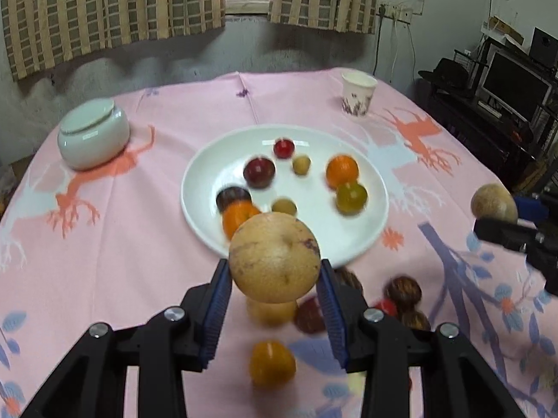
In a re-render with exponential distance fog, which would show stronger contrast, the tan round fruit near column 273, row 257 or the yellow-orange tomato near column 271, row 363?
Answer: the tan round fruit
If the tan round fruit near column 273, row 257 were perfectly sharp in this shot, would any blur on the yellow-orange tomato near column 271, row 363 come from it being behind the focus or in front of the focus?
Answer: behind the focus
